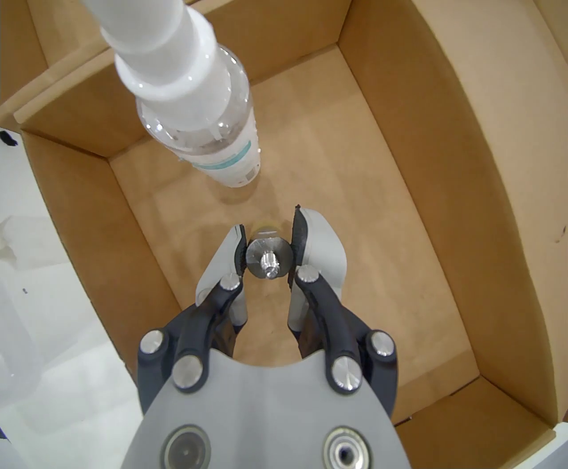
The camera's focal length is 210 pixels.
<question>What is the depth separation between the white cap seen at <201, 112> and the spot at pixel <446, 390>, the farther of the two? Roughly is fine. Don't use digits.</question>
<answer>one hundred eight millimetres</answer>
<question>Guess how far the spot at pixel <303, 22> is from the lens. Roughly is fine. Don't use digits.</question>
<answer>one hundred twenty-six millimetres</answer>
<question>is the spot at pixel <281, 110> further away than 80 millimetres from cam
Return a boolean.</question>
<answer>true</answer>
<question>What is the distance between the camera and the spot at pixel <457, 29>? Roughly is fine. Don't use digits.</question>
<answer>one hundred millimetres</answer>
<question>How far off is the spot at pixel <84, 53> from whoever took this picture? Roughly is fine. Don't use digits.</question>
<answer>ninety-five millimetres</answer>
